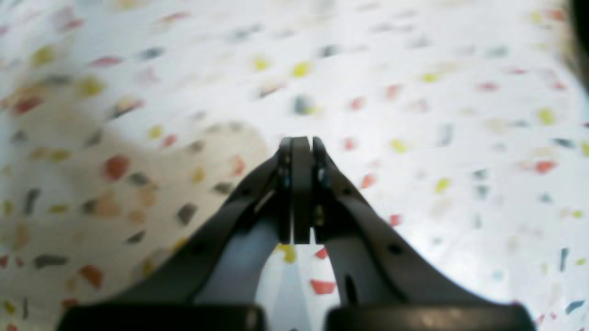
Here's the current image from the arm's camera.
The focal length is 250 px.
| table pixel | column 414, row 138 |
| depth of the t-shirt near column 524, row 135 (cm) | can't see any t-shirt |
